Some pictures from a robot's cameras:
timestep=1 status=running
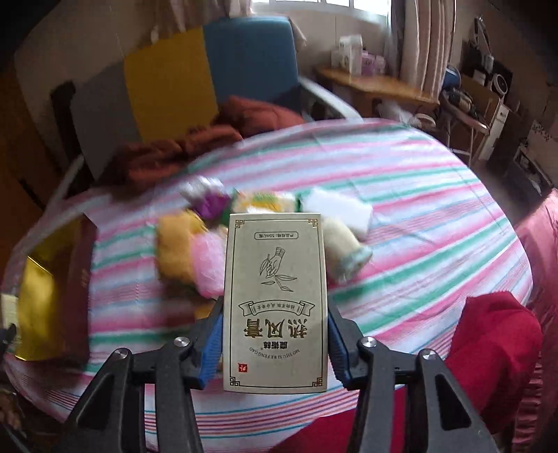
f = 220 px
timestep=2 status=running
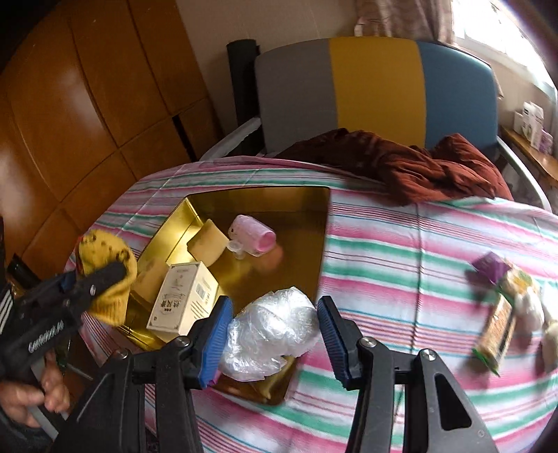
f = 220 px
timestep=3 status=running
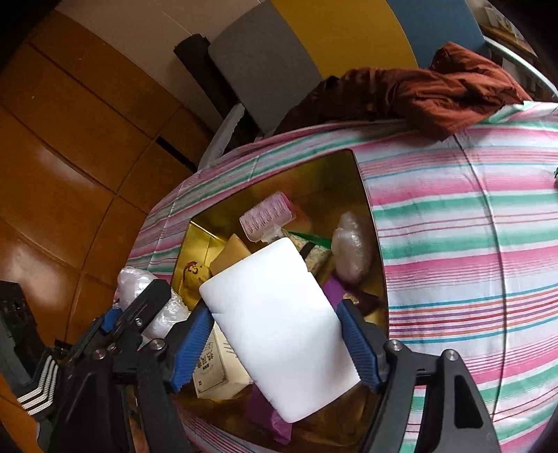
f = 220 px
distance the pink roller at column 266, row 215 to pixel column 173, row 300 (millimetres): 151
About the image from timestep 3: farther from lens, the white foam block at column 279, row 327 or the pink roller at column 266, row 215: pink roller
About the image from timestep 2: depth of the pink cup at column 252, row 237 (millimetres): 294
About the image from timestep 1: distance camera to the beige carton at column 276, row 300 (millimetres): 97
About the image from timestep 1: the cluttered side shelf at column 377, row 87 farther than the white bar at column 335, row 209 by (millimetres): 372
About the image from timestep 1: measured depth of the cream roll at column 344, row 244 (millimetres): 224
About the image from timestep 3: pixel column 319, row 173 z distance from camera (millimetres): 237
